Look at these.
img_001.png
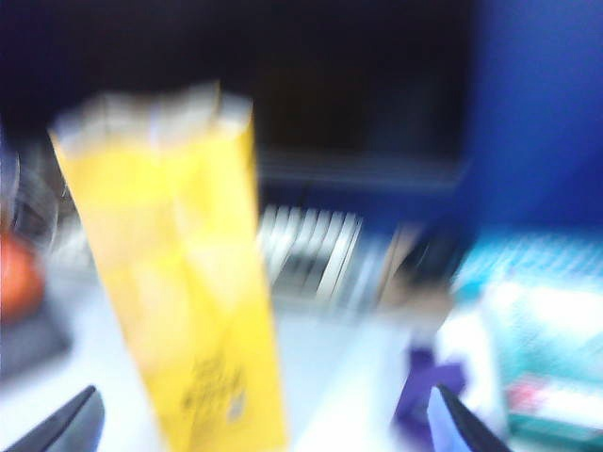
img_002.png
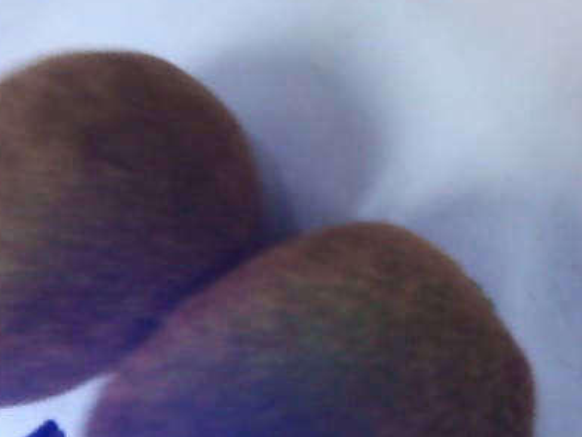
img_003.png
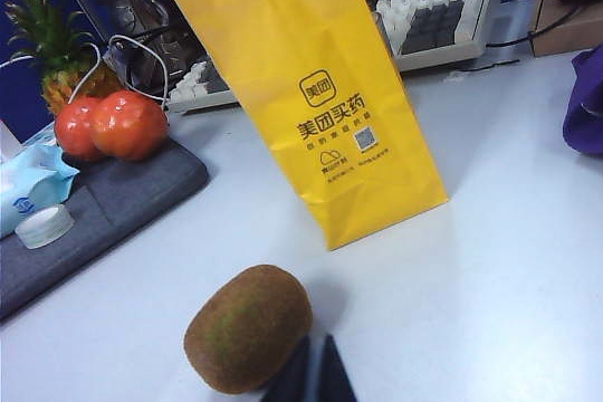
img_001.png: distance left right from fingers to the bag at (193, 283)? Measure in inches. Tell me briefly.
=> Maybe 2.6 inches left.
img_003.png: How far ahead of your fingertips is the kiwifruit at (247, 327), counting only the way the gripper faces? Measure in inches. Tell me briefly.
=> Roughly 4.5 inches ahead of the tips.
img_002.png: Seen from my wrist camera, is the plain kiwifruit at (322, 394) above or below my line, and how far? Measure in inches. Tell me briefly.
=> Target offset 0.3 inches up.
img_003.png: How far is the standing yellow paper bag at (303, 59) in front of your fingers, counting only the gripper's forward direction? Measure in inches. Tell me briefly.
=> Around 8.6 inches forward.
